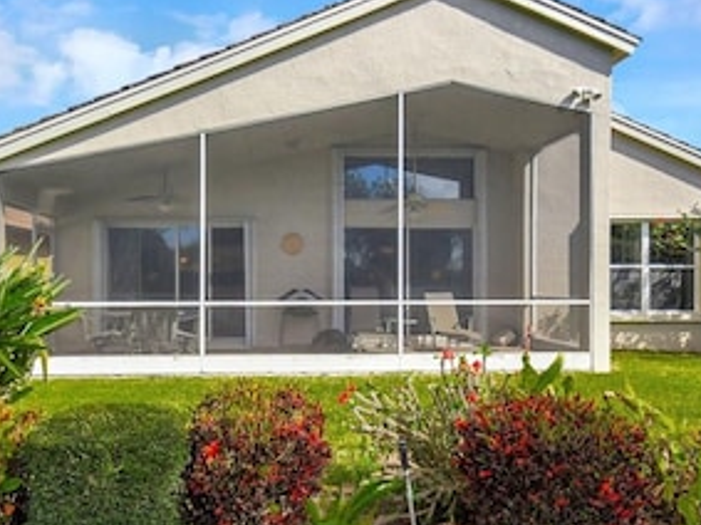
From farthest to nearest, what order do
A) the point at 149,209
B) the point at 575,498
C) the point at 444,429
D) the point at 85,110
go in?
1. the point at 149,209
2. the point at 85,110
3. the point at 444,429
4. the point at 575,498

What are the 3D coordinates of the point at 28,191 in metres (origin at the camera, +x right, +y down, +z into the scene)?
(-5.24, -1.14, 13.22)

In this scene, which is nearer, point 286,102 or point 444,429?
point 444,429

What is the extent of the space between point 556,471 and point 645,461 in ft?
1.92

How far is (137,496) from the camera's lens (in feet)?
12.5

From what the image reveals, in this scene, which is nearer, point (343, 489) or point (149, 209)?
point (343, 489)

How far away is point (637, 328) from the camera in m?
16.0

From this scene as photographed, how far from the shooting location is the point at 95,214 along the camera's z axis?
1440 centimetres

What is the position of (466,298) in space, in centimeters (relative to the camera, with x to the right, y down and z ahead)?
(215, 68, 1524)

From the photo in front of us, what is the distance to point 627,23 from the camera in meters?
12.5

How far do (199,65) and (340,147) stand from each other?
11.9ft

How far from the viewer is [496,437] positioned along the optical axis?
419 centimetres

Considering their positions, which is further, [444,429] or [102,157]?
[102,157]

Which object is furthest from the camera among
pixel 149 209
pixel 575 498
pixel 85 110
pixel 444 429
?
pixel 149 209

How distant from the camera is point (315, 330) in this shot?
13.3m

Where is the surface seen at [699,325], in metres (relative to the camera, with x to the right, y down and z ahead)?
(6.73, 1.23, 15.95)

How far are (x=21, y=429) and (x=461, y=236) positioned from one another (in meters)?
11.8

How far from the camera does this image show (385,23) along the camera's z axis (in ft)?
41.0

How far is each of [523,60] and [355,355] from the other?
5.20 metres

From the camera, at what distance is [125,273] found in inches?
570

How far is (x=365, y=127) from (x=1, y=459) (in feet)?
34.8

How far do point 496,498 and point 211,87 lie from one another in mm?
9393

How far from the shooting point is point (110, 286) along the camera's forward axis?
14.4m
